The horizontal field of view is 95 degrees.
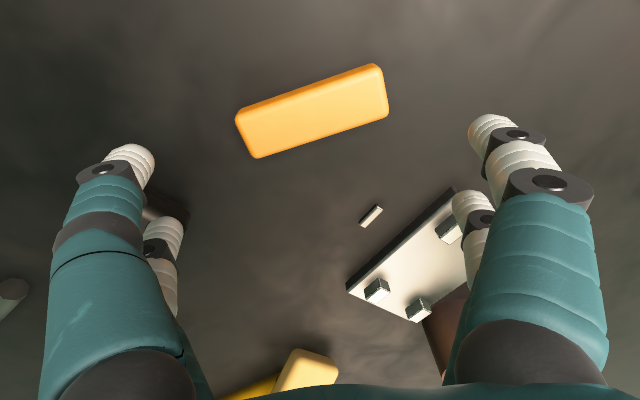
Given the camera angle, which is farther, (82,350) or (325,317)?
(325,317)

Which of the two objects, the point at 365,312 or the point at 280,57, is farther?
the point at 365,312

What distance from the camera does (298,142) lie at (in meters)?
0.192

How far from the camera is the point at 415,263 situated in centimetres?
26.8

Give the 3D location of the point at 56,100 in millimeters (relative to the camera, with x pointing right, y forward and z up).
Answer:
(-168, 189, 63)

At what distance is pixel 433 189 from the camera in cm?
24.1

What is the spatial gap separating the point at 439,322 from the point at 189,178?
11.14 inches

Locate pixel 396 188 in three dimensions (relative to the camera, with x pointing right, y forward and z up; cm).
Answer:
(6.2, 23.8, 0.9)

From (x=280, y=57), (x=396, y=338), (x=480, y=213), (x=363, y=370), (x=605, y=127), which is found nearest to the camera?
(x=480, y=213)

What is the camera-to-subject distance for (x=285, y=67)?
0.605 ft

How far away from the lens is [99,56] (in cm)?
17.6

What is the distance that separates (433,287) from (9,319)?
43.4cm

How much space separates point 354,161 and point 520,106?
4.73 inches

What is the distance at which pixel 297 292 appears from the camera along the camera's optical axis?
30.4 cm

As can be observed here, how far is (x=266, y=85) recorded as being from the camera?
190 millimetres

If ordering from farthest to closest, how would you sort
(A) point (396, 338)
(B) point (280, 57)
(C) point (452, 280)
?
(A) point (396, 338)
(C) point (452, 280)
(B) point (280, 57)

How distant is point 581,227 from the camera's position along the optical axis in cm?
6.0

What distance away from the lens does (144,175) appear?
11.4 cm

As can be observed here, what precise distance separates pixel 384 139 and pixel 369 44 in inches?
2.50

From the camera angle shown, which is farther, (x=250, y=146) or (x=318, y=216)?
(x=318, y=216)

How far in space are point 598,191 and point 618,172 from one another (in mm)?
19

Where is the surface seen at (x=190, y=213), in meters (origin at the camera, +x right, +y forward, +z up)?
(-0.106, 0.243, -0.011)

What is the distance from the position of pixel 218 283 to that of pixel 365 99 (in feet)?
0.728
